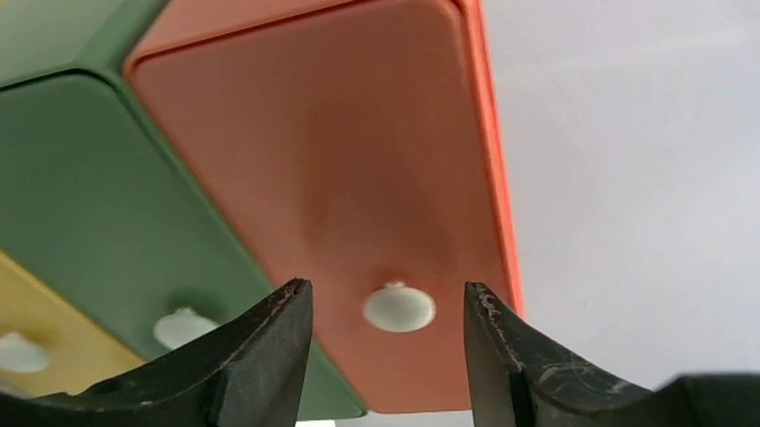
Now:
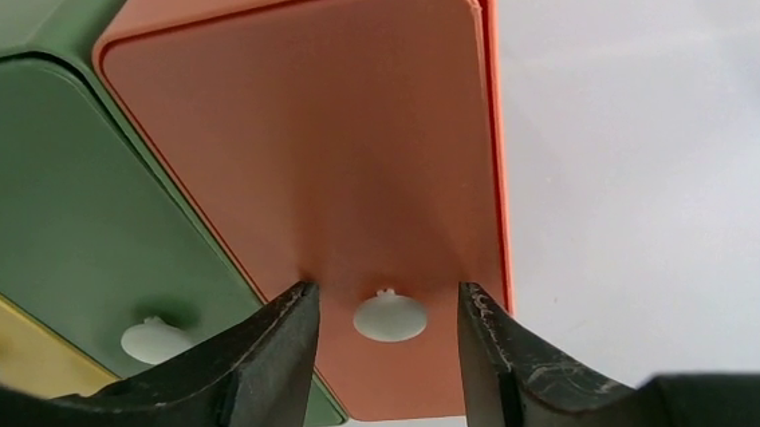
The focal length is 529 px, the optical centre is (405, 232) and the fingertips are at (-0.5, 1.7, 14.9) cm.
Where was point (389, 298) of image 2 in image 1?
[398, 290]
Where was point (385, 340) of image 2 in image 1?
[396, 330]
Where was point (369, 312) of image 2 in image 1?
[378, 303]
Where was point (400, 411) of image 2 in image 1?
[417, 399]
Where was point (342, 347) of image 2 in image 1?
[355, 337]
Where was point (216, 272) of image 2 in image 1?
[238, 265]
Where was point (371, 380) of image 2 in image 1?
[387, 366]
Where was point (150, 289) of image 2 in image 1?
[181, 282]
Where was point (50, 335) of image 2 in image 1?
[92, 324]
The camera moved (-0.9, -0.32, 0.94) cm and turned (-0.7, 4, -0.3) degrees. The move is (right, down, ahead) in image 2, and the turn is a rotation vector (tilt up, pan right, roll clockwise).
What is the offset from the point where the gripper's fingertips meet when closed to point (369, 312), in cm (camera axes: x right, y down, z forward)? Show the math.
Match in image 1: (378, 303)
Lens distortion: small
With the camera's turn undone = (378, 303) rotated by (0.7, -4, 0.3) degrees = (340, 297)
Disparity in x = 340 − 369 = -29 px
Pixels from centre = 340 − 405 = -65 px
Depth = (focal length × move right − pixels from centre × move ahead) / disparity = (529 × (-0.9) − (-65) × 0.94) / (-29) = (-476.1 − (-61.1)) / (-29) = -415 / (-29) = 14.3 cm
Right of the camera = (x − centre x) × depth / focal length = (369 − 405) × 14.3 / 529 = -1.0 cm
Down from the camera = (y − centre y) × depth / focal length = (312 − 232) × 14.3 / 529 = 2.2 cm
Offset = (right, down, depth) − fingertips = (-1.0, 2.2, 14.3) − (-0.5, 1.7, 14.9) = (-0.5, 0.5, -0.6) cm
Between the fingers? yes
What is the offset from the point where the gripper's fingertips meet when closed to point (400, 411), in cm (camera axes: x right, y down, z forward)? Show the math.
Match in image 1: (417, 399)
Lens distortion: small
With the camera's turn undone = (417, 399) rotated by (0.7, -4, 0.3) degrees = (379, 392)
Disparity in x = 379 − 400 = -21 px
Pixels from centre = 379 − 405 = -26 px
Depth = (focal length × move right − pixels from centre × move ahead) / disparity = (529 × (-0.9) − (-26) × 0.94) / (-21) = (-476.1 − (-24.44)) / (-21) = -451.66 / (-21) = 21.5 cm
Right of the camera = (x − centre x) × depth / focal length = (400 − 405) × 21.5 / 529 = -0.2 cm
Down from the camera = (y − centre y) × depth / focal length = (411 − 232) × 21.5 / 529 = 7.3 cm
Offset = (right, down, depth) − fingertips = (-0.2, 7.3, 21.5) − (-0.5, 1.7, 14.9) = (0.3, 5.6, 6.6) cm
Between the fingers? no
